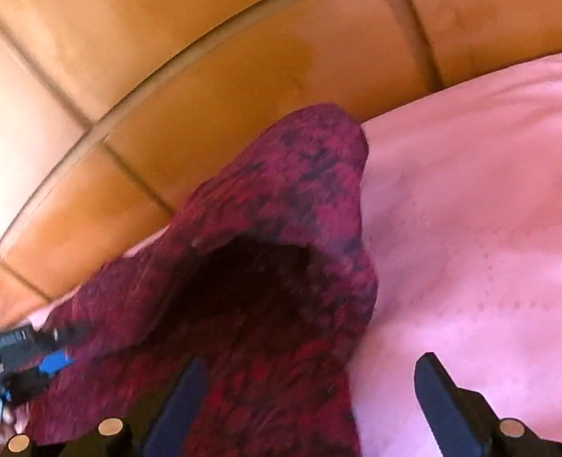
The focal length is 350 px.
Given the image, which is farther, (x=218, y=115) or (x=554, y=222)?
(x=218, y=115)

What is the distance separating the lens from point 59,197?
0.458 metres

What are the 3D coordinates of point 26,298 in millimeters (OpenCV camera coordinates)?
(-583, 134, 626)

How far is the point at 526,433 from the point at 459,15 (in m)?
0.424

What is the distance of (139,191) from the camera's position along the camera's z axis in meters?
0.469

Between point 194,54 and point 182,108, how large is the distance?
67 mm

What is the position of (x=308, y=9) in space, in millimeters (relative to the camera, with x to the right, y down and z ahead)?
(24, -240, 324)

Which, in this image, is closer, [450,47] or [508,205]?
[508,205]

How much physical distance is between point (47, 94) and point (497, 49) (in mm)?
568

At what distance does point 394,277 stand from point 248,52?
294 millimetres

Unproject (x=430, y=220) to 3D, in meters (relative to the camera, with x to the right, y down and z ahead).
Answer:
(0.098, -0.007, 0.215)

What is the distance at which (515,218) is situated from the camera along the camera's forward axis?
0.578 feet

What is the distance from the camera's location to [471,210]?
0.202m

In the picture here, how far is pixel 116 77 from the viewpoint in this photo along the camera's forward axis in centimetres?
35.9

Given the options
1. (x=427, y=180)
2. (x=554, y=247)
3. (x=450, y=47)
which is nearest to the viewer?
(x=554, y=247)

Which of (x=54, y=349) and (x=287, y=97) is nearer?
(x=54, y=349)

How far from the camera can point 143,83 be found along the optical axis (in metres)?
0.365

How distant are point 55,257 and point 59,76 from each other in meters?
0.337

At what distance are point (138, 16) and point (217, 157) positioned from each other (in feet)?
0.685

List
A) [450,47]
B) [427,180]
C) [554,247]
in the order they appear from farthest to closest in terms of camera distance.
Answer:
[450,47], [427,180], [554,247]

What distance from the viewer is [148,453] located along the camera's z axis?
0.211 feet

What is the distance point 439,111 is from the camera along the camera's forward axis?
30.7 cm

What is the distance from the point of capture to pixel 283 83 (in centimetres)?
38.2
